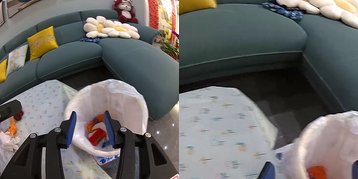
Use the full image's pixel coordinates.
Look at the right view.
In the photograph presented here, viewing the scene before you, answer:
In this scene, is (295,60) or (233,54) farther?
(295,60)

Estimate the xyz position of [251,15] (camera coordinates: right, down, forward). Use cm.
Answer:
(-10.8, -38.9, 89.0)

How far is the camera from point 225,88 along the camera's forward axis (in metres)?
0.425

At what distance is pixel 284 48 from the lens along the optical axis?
850mm

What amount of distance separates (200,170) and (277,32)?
717 millimetres

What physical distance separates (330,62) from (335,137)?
0.429m

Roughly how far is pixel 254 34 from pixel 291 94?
1.544 ft

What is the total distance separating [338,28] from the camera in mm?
959

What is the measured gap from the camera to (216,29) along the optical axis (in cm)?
76.3

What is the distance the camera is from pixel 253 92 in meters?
1.060

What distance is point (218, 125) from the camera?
34.4 centimetres

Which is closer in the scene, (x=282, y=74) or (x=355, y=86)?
(x=355, y=86)

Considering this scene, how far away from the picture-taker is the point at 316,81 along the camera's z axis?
820 mm

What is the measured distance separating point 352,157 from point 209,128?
35.1cm

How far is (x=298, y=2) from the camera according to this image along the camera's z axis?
1.155 m

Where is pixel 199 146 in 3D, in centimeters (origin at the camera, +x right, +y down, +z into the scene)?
(-13.2, 9.8, 30.2)

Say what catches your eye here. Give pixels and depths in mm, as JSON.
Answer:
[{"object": "bench", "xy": [210, 132], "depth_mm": 329}]

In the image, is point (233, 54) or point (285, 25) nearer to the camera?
point (233, 54)
